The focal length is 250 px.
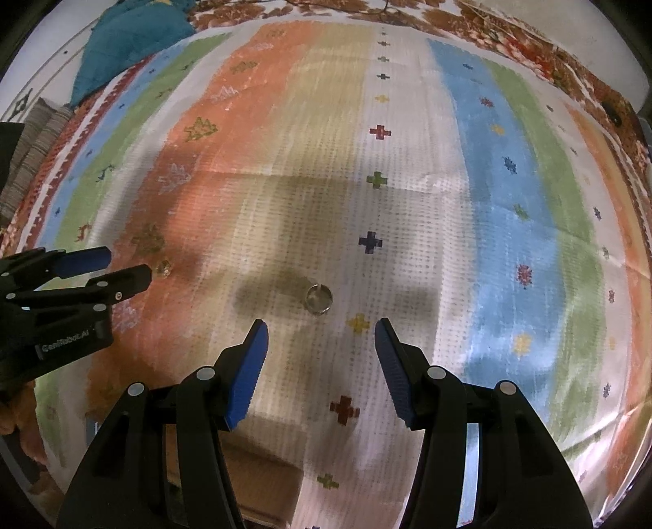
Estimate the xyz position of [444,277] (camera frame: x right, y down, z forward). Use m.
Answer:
(0.084, 0.008, 0.162)

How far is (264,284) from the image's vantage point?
169 mm

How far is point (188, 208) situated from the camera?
0.19m

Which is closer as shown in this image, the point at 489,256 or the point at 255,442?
the point at 255,442

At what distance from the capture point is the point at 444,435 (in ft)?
0.16

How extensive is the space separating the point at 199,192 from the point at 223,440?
0.661 ft

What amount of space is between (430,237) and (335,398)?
0.424 ft

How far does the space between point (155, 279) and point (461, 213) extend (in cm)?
25.2

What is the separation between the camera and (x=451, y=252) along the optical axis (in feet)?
0.55

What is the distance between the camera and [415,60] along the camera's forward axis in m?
0.25

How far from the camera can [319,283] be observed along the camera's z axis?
0.17m

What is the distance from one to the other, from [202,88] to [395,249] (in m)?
0.32

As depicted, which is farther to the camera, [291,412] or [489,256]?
[489,256]

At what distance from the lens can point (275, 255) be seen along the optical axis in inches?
6.91

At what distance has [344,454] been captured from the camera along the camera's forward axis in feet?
0.42

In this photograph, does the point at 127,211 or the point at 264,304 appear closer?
the point at 264,304

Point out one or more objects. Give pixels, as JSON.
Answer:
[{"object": "silver ring", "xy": [318, 299]}, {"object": "striped cushion", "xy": [40, 140]}, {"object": "teal blanket", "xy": [134, 36]}]

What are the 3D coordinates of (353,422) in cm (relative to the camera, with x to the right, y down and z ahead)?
(1.7, 9.9, 13.5)
